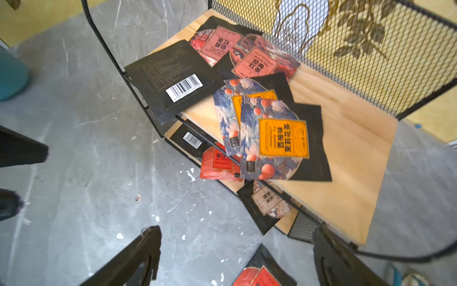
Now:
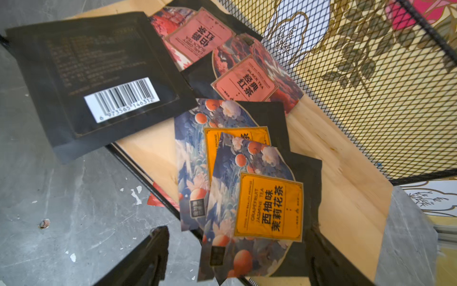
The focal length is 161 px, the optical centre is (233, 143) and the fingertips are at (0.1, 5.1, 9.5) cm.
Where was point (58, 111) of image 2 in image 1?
[155, 99]
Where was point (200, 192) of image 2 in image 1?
[235, 133]
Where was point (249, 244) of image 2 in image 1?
[270, 161]
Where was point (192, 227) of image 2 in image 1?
[233, 153]
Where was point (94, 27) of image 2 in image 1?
[162, 54]
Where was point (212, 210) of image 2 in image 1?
[243, 140]
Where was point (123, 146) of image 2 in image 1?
[187, 114]
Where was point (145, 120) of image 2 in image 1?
[197, 97]
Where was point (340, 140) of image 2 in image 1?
[339, 92]
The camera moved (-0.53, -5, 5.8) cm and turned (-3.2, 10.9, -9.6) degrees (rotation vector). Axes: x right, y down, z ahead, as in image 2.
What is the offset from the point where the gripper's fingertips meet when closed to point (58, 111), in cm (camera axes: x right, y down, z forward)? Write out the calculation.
Match in image 1: (155, 99)
Lens distortion: small
Corrected for the turn = (155, 99) rotated by (3.2, -10.9, 9.6) degrees = (122, 66)
Parallax in x = 122 - 58 = 64 px
Pixels from centre = 122 - 233 = -111 px
Depth = (focal length * move right - pixels from centre * move ahead) / parallax = (161 * (-0.53) - (-111) * 5.8) / 64 = (-85.33 - (-643.8)) / 64 = 558.47 / 64 = 8.7 cm
Right of the camera = (x - centre x) * depth / focal length = (58 - 233) * 8.7 / 161 = -9.5 cm
Down from the camera = (y - centre y) * depth / focal length = (111 - 143) * 8.7 / 161 = -1.7 cm
Offset = (right, down, depth) - fingertips = (-9.5, -1.7, 8.7) - (0.1, 5.1, 9.5) = (-9.6, -6.8, -0.8) cm
Between the fingers? no
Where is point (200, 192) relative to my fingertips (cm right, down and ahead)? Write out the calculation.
Match in image 1: (235, 133)
Lens distortion: small
Corrected for the turn = (235, 133) rotated by (3.2, -10.9, 9.6) degrees = (207, 122)
Parallax in y = 122 - 192 = -70 px
Pixels from centre = 122 - 143 = -21 px
Depth = (focal length * move down - pixels from centre * move ahead) / parallax = (161 * (-5) - (-21) * 5.8) / (-70) = (-805 - (-121.8)) / (-70) = -683.2 / (-70) = 9.8 cm
Right of the camera: about -2.0 cm
Down from the camera: about 2.8 cm
Offset = (right, down, depth) - fingertips = (-2.0, 2.8, 9.8) - (0.1, 5.1, 9.5) = (-2.1, -2.3, 0.3) cm
Between the fingers? no
